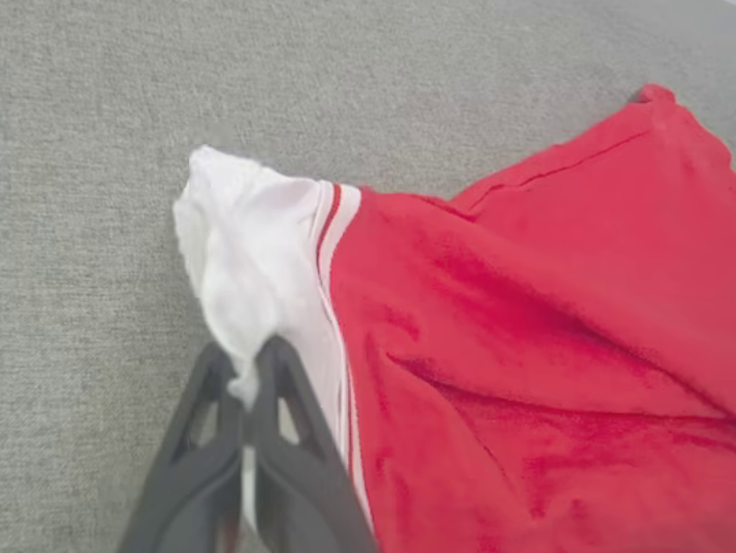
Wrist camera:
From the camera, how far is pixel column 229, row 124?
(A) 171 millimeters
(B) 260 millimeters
(B) 260 millimeters
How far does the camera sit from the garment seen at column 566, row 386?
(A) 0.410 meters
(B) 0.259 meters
(B) 0.259 meters
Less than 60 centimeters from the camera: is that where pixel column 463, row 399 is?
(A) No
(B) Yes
(B) Yes
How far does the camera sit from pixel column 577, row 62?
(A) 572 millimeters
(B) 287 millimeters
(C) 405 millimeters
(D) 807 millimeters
(C) 405 millimeters
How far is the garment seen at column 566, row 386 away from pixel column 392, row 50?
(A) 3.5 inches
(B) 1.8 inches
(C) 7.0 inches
(C) 7.0 inches
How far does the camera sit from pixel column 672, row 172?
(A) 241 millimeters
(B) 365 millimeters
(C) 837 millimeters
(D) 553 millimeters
(B) 365 millimeters
